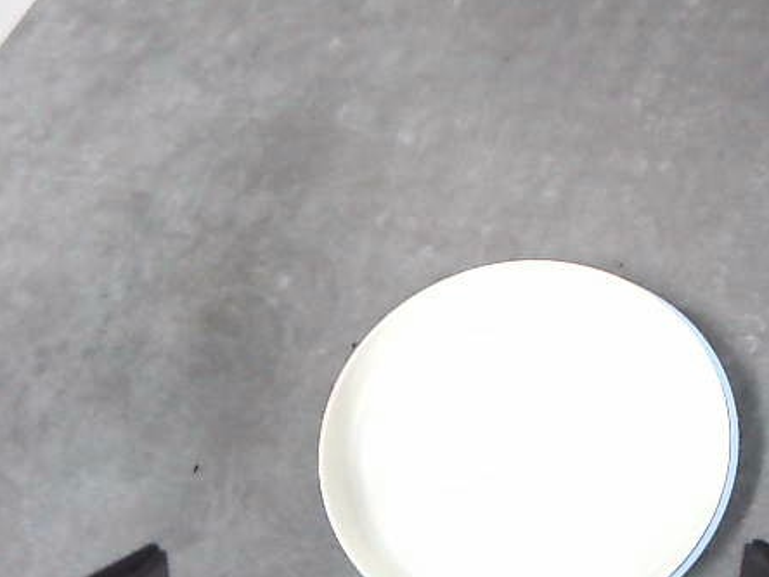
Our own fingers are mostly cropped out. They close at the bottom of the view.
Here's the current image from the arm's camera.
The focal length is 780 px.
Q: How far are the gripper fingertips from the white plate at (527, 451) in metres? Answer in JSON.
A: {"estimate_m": 0.288}
